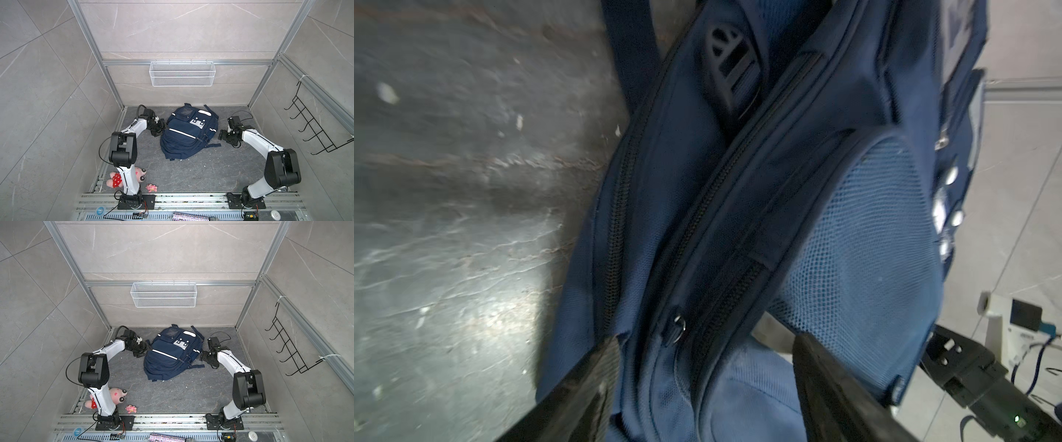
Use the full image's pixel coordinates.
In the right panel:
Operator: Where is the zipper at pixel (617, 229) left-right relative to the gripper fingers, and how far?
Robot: left by 1.4in
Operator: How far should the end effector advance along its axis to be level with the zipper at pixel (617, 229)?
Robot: about 1.1in
